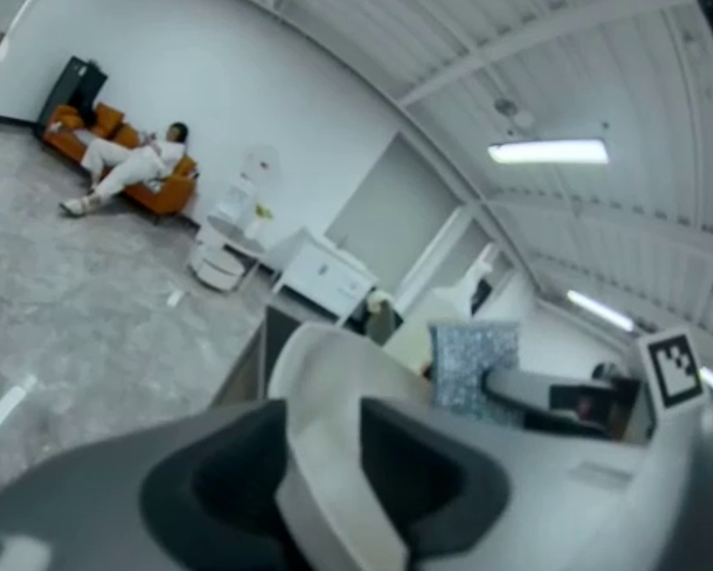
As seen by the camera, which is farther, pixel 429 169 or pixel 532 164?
pixel 429 169

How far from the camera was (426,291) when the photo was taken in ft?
12.780

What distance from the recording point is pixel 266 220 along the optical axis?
197.7 cm

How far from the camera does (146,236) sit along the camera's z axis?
1578mm

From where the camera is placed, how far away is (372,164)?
2866 mm

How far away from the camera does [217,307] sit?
1.573m

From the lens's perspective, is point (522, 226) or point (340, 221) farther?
point (522, 226)

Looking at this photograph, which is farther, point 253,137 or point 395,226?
point 395,226

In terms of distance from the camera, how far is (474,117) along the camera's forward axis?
2.273 m

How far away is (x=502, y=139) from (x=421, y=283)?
7.217 ft

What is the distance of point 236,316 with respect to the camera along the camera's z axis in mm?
1668

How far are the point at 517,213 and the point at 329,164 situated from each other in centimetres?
285.7

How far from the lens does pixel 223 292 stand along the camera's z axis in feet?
5.883

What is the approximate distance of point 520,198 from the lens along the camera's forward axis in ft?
9.657

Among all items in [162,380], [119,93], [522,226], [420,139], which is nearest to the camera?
[162,380]

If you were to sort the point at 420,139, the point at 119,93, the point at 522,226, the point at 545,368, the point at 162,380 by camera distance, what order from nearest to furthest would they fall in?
the point at 162,380 → the point at 119,93 → the point at 420,139 → the point at 522,226 → the point at 545,368

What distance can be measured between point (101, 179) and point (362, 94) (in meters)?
2.886

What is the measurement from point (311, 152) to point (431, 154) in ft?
5.396

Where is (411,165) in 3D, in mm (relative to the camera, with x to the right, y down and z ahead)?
(754, -1563, 3071)

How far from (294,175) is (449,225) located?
2.359 meters

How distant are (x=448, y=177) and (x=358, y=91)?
5.462 ft

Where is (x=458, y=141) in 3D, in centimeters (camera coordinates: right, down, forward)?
(134.2, -182.5, 284.5)

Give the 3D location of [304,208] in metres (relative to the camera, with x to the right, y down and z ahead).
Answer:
(-0.596, -0.901, 2.772)
